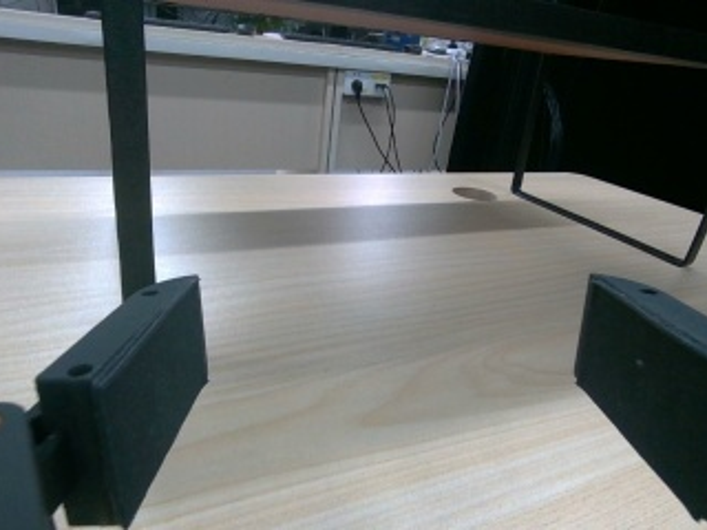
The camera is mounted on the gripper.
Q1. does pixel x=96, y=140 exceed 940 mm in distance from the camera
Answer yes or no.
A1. Yes

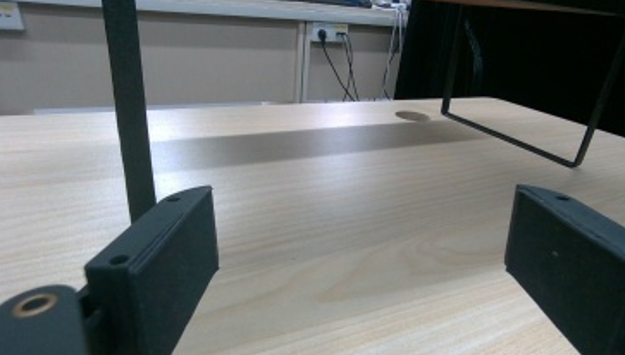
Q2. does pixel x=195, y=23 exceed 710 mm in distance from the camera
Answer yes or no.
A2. Yes

